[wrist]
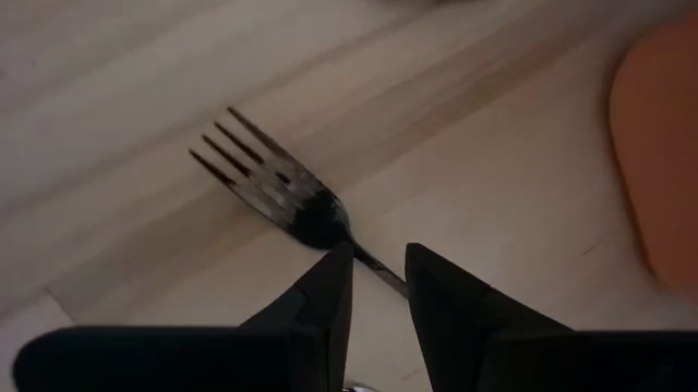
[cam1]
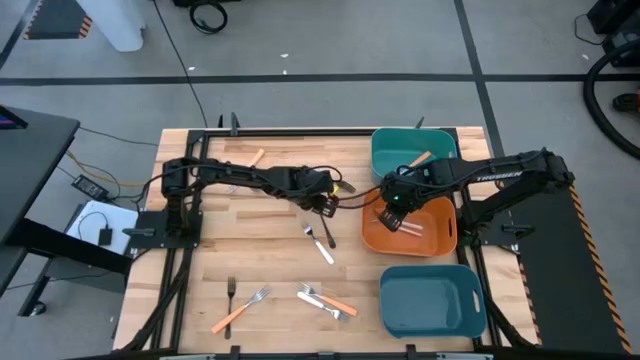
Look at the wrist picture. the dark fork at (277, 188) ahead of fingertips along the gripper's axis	36 millimetres.
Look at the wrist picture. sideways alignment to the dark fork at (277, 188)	39 millimetres to the left.
